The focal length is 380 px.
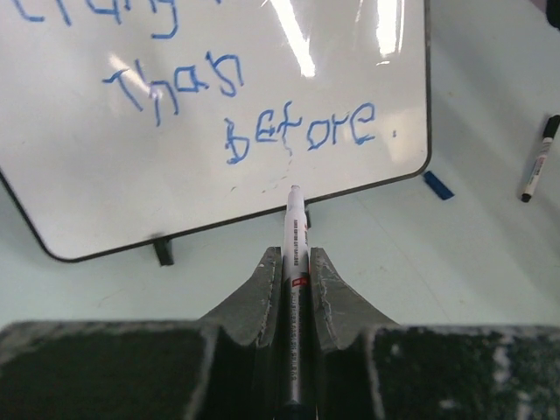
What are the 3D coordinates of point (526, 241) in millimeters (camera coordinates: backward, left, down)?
(-421, -290, 36)

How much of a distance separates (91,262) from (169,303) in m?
0.102

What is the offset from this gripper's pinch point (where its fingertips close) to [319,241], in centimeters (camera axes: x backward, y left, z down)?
(-28.0, -3.8, 1.7)

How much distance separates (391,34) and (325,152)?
0.132 m

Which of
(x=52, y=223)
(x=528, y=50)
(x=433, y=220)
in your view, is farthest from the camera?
(x=528, y=50)

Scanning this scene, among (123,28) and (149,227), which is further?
(149,227)

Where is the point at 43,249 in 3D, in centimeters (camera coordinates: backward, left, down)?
(-40.3, 24.4, 4.1)

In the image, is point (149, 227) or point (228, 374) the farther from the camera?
point (149, 227)

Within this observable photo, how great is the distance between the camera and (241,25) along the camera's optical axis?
34.4 cm

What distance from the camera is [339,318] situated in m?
0.079

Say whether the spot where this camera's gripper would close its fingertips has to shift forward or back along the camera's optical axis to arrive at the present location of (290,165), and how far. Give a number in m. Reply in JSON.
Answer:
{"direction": "forward", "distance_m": 0.252}

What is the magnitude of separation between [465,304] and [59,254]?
437 mm

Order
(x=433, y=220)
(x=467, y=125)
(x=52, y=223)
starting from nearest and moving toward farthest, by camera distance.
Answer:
(x=52, y=223) < (x=433, y=220) < (x=467, y=125)

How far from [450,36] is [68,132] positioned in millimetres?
524

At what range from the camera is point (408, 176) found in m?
0.421

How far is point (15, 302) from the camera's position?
413 mm

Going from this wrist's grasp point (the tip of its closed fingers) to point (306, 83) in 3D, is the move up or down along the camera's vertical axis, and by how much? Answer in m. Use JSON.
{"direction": "up", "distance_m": 0.144}

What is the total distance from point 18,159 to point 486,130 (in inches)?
21.06

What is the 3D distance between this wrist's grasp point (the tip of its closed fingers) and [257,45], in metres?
0.268

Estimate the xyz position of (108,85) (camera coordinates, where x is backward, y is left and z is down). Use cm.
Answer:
(-35.2, 15.5, -11.4)

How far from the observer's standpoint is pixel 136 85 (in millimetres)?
354

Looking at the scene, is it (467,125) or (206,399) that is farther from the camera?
(467,125)

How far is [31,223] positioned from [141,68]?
0.632 ft

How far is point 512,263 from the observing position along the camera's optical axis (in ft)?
1.350

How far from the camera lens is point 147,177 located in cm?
38.8

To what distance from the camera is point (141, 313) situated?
406 millimetres

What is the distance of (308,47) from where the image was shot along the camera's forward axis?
0.357 metres
